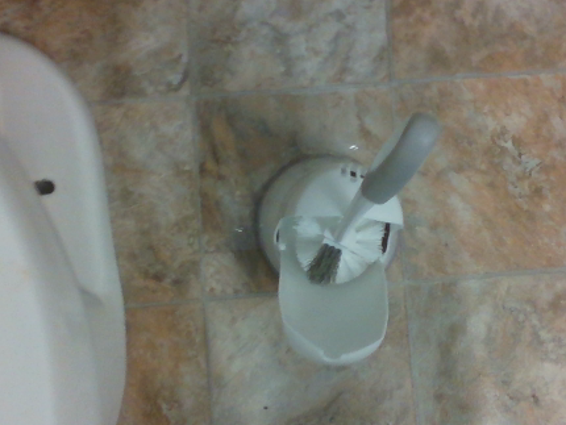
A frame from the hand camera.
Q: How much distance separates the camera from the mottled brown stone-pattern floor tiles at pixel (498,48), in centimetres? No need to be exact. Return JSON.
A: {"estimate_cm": 80}
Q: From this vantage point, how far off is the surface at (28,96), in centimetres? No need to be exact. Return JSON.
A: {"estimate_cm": 75}
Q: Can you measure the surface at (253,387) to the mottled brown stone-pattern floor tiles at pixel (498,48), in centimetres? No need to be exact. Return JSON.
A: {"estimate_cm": 41}
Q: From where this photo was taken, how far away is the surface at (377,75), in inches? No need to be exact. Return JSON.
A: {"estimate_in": 31}
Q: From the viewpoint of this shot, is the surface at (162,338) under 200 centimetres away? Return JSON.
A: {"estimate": true}
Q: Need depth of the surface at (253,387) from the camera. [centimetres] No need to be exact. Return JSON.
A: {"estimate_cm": 77}
